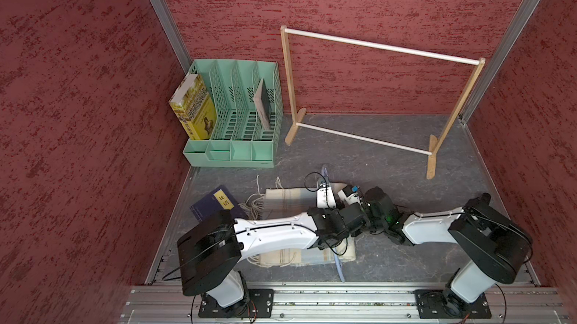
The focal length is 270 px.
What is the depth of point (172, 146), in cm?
98.3
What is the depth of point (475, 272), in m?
0.547
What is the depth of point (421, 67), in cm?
107.4
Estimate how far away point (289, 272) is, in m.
0.811
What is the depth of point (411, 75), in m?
1.109
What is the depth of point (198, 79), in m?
0.983
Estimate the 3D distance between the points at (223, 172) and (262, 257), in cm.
38.1
